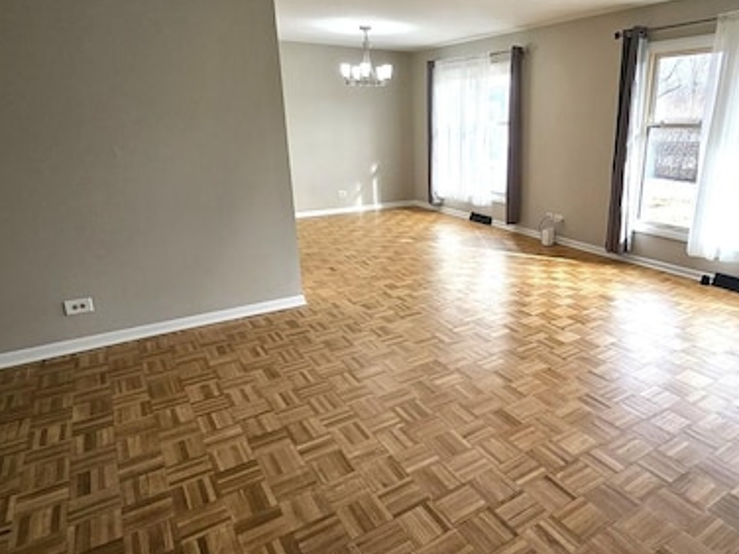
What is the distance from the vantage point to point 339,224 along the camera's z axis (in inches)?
273

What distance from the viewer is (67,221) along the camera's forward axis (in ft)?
10.9

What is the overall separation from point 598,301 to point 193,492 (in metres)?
3.01

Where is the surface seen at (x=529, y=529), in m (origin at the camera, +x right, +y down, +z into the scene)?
(0.58, 0.88, 1.63)

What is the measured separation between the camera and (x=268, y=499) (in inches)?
77.4

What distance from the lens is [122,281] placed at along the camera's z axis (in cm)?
351

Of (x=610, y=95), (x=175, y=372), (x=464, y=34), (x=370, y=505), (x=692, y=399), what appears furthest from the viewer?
(x=464, y=34)

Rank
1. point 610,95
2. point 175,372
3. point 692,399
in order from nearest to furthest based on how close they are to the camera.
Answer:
1. point 692,399
2. point 175,372
3. point 610,95

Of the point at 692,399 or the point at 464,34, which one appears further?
the point at 464,34

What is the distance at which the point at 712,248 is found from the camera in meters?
3.70

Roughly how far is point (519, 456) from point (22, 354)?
9.74ft

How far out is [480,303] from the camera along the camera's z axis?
3772 mm

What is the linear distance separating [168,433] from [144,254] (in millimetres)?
1446

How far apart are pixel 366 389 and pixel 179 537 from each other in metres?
1.07

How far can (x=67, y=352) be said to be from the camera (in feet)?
11.3

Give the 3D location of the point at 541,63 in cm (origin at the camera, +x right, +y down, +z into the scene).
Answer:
(203, -247, 525)

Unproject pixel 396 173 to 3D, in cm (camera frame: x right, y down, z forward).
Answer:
(56, -170, 799)

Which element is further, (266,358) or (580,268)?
(580,268)

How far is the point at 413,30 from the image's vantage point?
574cm

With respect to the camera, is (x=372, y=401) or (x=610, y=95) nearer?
(x=372, y=401)

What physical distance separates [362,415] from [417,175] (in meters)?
6.17

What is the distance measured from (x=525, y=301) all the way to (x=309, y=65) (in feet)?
16.5

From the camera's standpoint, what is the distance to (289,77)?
703 cm
